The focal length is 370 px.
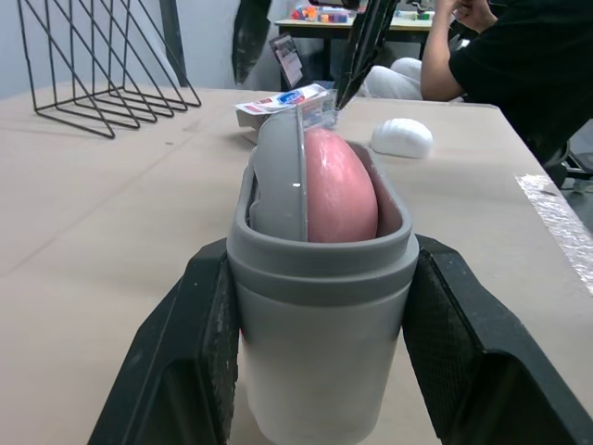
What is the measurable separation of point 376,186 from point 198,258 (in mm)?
44

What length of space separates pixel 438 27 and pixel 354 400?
3.481 feet

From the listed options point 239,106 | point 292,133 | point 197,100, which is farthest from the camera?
point 197,100

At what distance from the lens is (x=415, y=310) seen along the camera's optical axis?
0.08 meters

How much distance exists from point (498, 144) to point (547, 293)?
0.849 feet

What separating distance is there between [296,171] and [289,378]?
1.78 inches

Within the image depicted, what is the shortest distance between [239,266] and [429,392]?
45mm

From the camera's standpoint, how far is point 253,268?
0.228 ft

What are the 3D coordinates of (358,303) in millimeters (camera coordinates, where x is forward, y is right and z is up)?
(69, 11, -15)

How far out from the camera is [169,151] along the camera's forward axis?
1.306ft

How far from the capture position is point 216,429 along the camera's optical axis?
64 mm

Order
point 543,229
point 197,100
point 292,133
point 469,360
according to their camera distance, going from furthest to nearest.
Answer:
point 197,100
point 543,229
point 292,133
point 469,360

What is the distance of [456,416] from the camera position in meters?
0.06

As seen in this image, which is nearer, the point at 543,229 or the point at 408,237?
the point at 408,237

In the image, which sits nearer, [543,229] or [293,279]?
[293,279]

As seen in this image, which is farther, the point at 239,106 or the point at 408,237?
the point at 239,106

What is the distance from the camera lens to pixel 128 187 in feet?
1.07

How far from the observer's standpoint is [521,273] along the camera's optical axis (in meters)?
0.23

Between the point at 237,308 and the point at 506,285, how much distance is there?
0.20 metres

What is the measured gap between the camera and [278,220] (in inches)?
2.91

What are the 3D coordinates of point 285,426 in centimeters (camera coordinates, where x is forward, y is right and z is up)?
(9.0, -0.3, -5.1)

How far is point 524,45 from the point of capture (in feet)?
2.67

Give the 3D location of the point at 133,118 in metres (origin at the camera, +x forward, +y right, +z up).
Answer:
(0.469, -0.212, 0.134)
